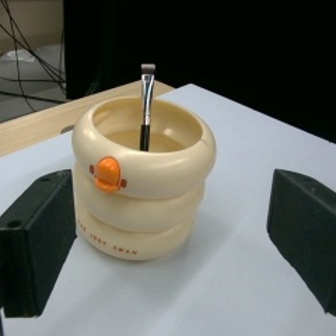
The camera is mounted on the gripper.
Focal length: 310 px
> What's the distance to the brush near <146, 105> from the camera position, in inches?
It's about 9.4 in away.
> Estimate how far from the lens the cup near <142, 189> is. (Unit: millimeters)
188 mm, roughly.
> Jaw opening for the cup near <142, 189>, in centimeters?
It measures about 9.6 cm.
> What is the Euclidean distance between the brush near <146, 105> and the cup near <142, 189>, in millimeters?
My estimate is 80 mm.
